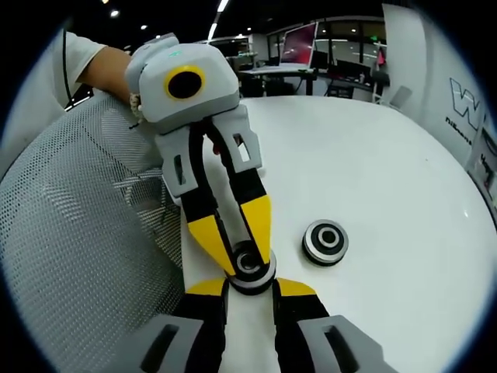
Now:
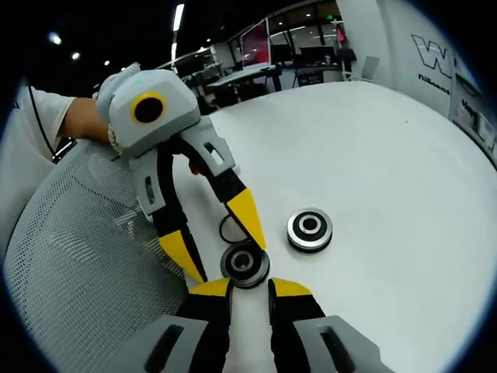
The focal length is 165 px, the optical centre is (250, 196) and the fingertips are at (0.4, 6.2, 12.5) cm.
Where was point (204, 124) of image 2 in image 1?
[239, 113]
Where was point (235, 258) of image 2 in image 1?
[242, 257]
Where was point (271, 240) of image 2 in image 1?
[284, 244]
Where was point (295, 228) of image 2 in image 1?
[313, 237]
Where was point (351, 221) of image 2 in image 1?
[364, 242]
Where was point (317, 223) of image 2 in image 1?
[335, 238]
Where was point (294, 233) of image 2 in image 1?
[311, 242]
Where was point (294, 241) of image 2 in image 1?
[310, 250]
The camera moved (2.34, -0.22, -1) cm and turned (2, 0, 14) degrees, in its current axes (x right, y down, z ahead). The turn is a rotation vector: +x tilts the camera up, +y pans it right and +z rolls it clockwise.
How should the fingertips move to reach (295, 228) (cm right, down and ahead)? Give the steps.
Same point in image 1: (313, 237)
Lens distortion: too large to triangulate
Depth ≈ 14.2 cm
Right of the camera = (x − centre x) × depth / focal length = (295 − 250) × 14.2 / 165 = 3.9 cm
Down from the camera = (y − centre y) × depth / focal length = (228 − 196) × 14.2 / 165 = 2.8 cm
Offset = (right, down, depth) − fingertips = (3.9, 2.8, 14.2) − (0.4, 6.2, 12.5) = (3.5, -3.4, 1.7) cm
If I closed now, would that point be between the fingertips? no
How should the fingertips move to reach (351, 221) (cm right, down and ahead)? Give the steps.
Same point in image 1: (364, 242)
Lens distortion: too large to triangulate
Depth ≈ 14.7 cm
Right of the camera ≈ 10.4 cm
Down from the camera ≈ 2.5 cm
Offset = (right, down, depth) − fingertips = (10.4, 2.5, 14.7) − (0.4, 6.2, 12.5) = (10.0, -3.7, 2.2) cm
If I closed now, would that point be between the fingertips? no
